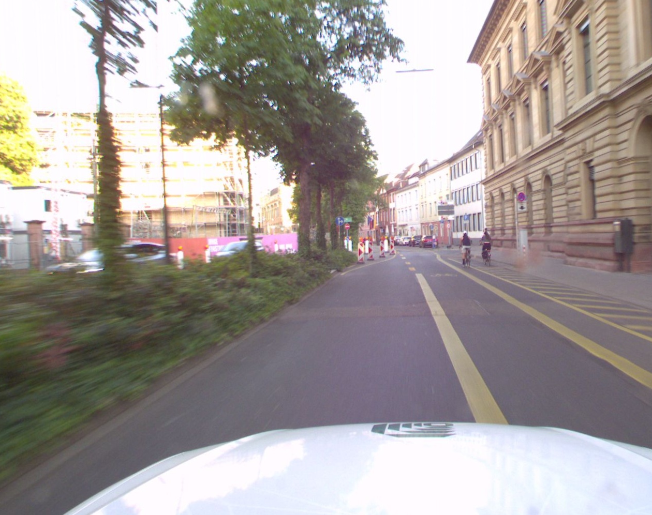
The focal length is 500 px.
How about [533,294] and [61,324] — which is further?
[533,294]

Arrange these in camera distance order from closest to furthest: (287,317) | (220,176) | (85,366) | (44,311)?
(85,366)
(44,311)
(287,317)
(220,176)

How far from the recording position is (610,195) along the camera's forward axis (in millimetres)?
15397

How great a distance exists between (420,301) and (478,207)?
1845 inches

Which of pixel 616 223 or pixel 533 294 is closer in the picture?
pixel 533 294

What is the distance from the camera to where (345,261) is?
25655mm

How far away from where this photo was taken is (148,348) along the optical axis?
5.98m

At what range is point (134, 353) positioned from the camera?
589 cm

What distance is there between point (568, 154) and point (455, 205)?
4601 cm

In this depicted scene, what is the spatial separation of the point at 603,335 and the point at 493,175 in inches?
1229

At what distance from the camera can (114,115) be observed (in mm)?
6357

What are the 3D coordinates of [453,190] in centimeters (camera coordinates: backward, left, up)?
(-6484, -1735, 885)

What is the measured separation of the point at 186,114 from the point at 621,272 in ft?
43.1

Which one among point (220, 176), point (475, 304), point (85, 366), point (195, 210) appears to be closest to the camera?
point (85, 366)

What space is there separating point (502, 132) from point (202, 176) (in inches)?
1716

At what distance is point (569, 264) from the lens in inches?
739

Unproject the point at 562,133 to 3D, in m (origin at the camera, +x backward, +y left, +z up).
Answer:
(-20.93, -10.70, 5.53)

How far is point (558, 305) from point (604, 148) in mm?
8911

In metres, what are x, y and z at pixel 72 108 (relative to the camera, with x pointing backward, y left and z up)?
(-6.13, 2.78, 1.67)

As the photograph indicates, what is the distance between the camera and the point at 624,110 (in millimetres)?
14498

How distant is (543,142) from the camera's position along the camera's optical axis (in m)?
24.6

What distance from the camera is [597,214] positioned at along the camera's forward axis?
16.5m

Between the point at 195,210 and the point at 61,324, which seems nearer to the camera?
the point at 61,324
